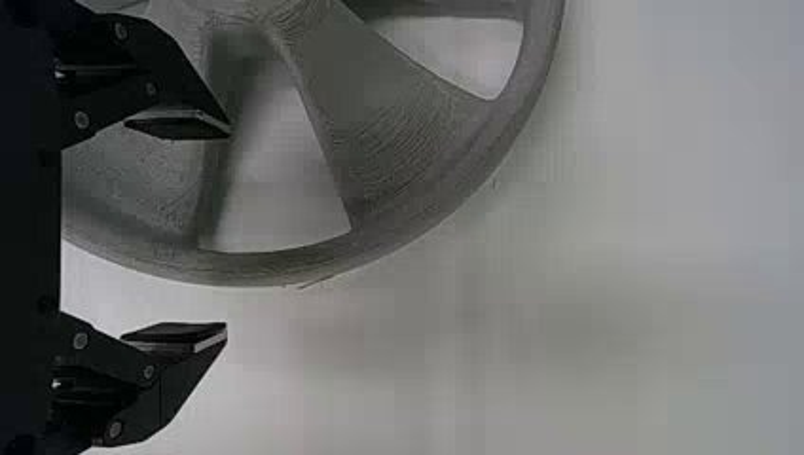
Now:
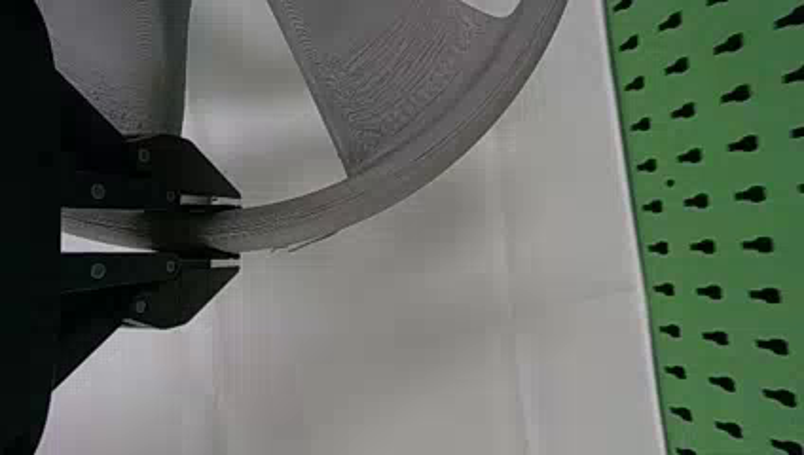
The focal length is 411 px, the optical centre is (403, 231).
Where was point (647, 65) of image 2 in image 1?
out of view
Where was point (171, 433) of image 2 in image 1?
out of view
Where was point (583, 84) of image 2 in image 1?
out of view
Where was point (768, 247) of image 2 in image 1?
out of view
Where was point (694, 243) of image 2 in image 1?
out of view
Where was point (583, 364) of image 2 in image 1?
out of view
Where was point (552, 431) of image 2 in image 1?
out of view
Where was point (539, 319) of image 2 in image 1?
out of view
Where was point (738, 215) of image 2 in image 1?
out of view
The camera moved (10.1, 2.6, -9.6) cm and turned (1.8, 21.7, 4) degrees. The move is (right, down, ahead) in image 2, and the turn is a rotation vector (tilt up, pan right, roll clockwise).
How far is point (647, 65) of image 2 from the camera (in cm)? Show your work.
Same point in image 1: out of view, so can't triangulate
Depth by eye ~ 47.4 cm
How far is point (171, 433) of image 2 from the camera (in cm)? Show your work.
Same point in image 1: out of view, so can't triangulate
Depth by eye ~ 29.7 cm
